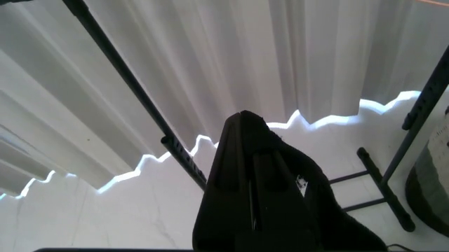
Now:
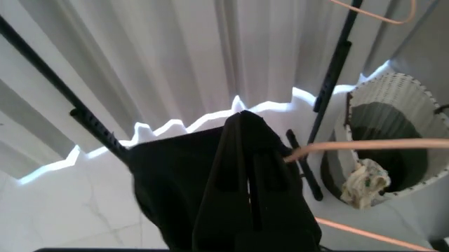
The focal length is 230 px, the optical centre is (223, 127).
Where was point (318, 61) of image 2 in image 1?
[391, 71]
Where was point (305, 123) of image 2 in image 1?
[380, 140]
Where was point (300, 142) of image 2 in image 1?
[377, 163]
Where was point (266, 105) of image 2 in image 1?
[329, 119]
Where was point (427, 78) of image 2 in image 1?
out of view
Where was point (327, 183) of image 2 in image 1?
[419, 211]
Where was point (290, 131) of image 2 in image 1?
[362, 149]
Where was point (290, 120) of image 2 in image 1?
[359, 136]
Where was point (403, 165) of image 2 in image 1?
out of view
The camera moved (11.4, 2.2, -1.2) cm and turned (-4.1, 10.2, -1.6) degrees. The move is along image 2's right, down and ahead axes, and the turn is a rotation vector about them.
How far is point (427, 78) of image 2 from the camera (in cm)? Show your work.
Match in image 1: out of view, so can't triangulate
Depth by eye ~ 135.8 cm
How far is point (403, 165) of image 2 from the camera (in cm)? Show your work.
Match in image 1: out of view, so can't triangulate
Depth by eye ~ 95.9 cm
